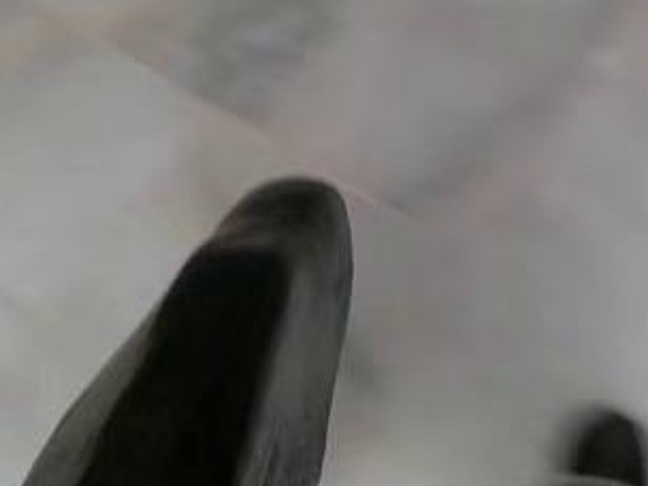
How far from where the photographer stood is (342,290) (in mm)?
104

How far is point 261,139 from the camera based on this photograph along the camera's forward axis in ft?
2.464

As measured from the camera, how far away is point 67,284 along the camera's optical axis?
79.5 centimetres

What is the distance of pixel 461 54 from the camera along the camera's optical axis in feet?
2.325

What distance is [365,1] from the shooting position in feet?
2.416

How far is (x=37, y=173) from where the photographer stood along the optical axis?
80.7 cm

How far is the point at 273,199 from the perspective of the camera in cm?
9.6

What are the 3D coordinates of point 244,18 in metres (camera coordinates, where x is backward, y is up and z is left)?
(-0.763, 0.199, 0.070)

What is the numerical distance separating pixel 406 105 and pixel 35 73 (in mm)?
346

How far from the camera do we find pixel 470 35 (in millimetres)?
709

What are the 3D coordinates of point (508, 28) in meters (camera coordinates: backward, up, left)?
(-0.701, 0.180, -0.156)

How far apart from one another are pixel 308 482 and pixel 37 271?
76.2cm

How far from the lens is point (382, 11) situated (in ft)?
2.402

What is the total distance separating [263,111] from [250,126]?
0.017 metres

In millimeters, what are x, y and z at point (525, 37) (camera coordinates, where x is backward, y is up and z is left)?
(-695, 172, -169)
